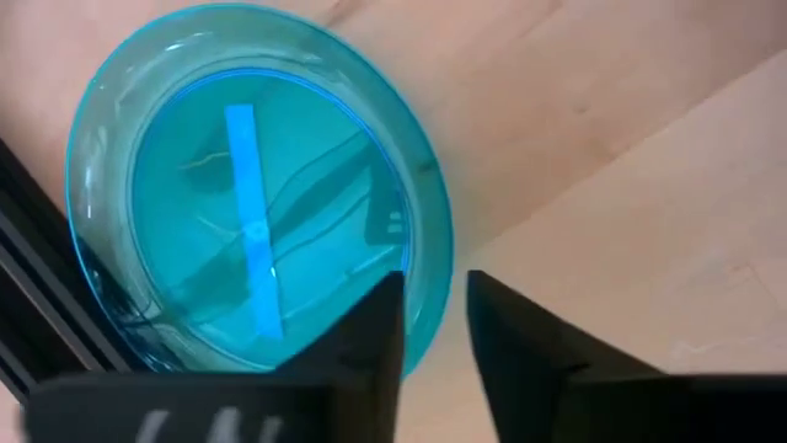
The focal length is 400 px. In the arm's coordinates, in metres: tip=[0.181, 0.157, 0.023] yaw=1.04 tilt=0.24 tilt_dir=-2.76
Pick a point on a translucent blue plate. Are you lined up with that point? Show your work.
Translucent blue plate: at (255, 196)
Going straight down, the gripper lands at: (442, 264)
Error right in the picture ≈ -0.069 m
Error up in the picture ≈ 0.022 m
Picture right, in the arm's axes = (cos(yaw), sin(yaw)) = (cos(1.04), sin(1.04)) = (0.506, 0.862)
Picture up, in the arm's axes = (-sin(yaw), cos(yaw)) = (-0.862, 0.506)
Move = error right × picture right + error up × picture up = -0.069 × (0.506, 0.862) + 0.022 × (-0.862, 0.506) = (-0.054, -0.048) m
New position = tip + move = (0.181, 0.157) + (-0.054, -0.048) = (0.127, 0.109) m
Distance to move = √((-0.054)² + (-0.048)²) = 0.072 m
Lined up (within 0.02 m)? 0.072 ≥ 0.02, so no
